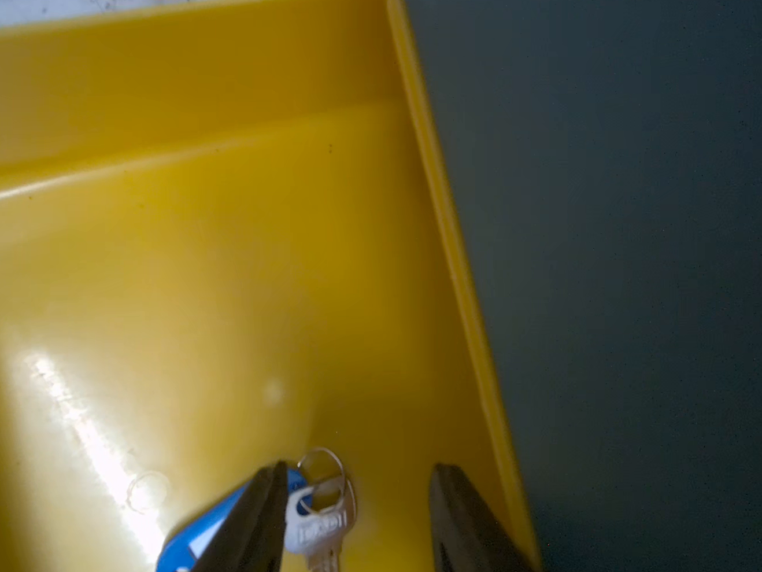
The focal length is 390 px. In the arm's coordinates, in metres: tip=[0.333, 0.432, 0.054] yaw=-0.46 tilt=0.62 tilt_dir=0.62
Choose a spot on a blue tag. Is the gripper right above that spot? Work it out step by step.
Blue tag: pixel (181, 555)
Spot straight below the gripper: (316, 443)
Gap right in the picture ≈ -0.040 m
Gap up in the picture ≈ -0.027 m
Picture right, in the arm's axes = (cos(yaw), sin(yaw)) = (cos(-0.46), sin(-0.46)) = (0.896, -0.444)
Picture up, in the arm's axes = (-sin(yaw), cos(yaw)) = (0.444, 0.896)
Move = gap right × picture right + gap up × picture up = -0.040 × (0.896, -0.444) + (-0.027) × (0.444, 0.896) = (-0.048, -0.006) m
Goal = tip + move = (0.333, 0.432) + (-0.048, -0.006) = (0.285, 0.426) m
Distance to move = √((-0.048)² + (-0.006)²) = 0.048 m
Lined up (within 0.02 m)? 0.048 ≥ 0.02, so no
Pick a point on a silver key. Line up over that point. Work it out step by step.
Silver key: pixel (323, 533)
Spot straight below the gripper: (316, 443)
Gap right in the picture ≈ 0.001 m
Gap up in the picture ≈ -0.024 m
Picture right, in the arm's axes = (cos(yaw), sin(yaw)) = (cos(-0.46), sin(-0.46)) = (0.896, -0.444)
Picture up, in the arm's axes = (-sin(yaw), cos(yaw)) = (0.444, 0.896)
Move = gap right × picture right + gap up × picture up = 0.001 × (0.896, -0.444) + (-0.024) × (0.444, 0.896) = (-0.010, -0.022) m
Goal = tip + move = (0.333, 0.432) + (-0.010, -0.022) = (0.323, 0.410) m
Distance to move = √((-0.010)² + (-0.022)²) = 0.024 m
Lined up to begin with (within 0.02 m)? 0.024 ≥ 0.02, so no
